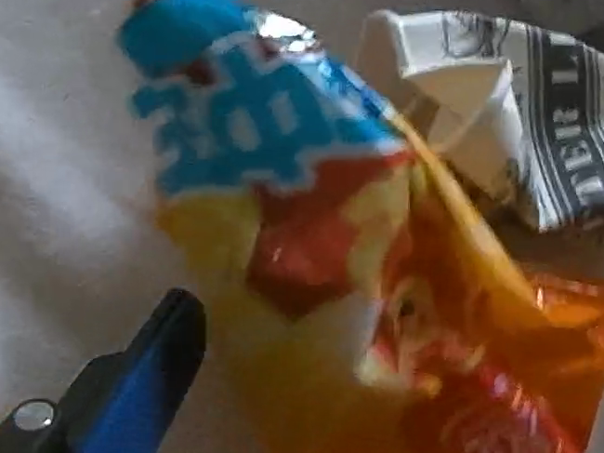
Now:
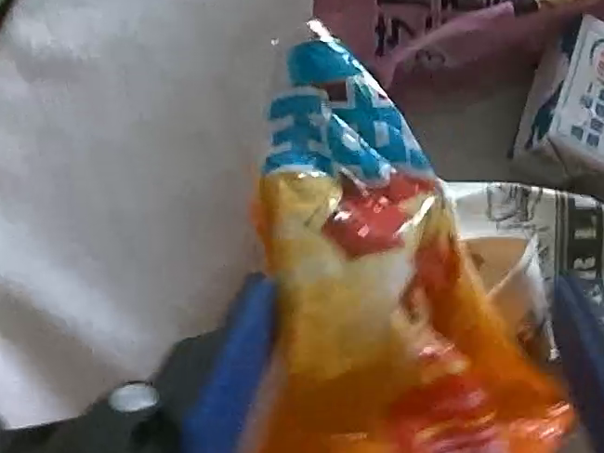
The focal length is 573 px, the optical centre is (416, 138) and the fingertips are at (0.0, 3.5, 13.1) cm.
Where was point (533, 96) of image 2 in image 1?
out of view
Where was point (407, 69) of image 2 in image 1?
out of view
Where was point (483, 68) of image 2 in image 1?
out of view
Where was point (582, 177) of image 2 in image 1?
[603, 25]
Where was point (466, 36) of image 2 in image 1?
out of view
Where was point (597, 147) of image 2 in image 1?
out of view
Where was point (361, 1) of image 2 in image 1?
out of view
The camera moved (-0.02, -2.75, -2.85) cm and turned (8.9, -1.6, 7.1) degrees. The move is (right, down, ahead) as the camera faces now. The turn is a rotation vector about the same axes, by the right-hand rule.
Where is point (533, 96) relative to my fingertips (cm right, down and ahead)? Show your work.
Match in image 1: out of view, so can't triangulate
Depth by eye ≈ 19.4 cm
Right of the camera = (x - centre x) * depth / focal length = (533 - 416) * 19.4 / 573 = 4.0 cm
Down from the camera = (y - centre y) * depth / focal length = (96 - 138) * 19.4 / 573 = -1.4 cm
From the fingertips = (right, down, depth) - fingertips = (4.0, -1.4, 19.4) - (0.0, 3.5, 13.1) = (4.0, -4.9, 6.3) cm
Between the fingers? no
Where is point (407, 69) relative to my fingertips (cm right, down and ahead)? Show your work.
Match in image 1: out of view, so can't triangulate
Depth by eye ≈ 17.7 cm
Right of the camera = (x - centre x) * depth / focal length = (407 - 416) * 17.7 / 573 = -0.3 cm
Down from the camera = (y - centre y) * depth / focal length = (69 - 138) * 17.7 / 573 = -2.1 cm
From the fingertips = (right, down, depth) - fingertips = (-0.3, -2.1, 17.7) - (0.0, 3.5, 13.1) = (-0.3, -5.6, 4.6) cm
Between the fingers? no
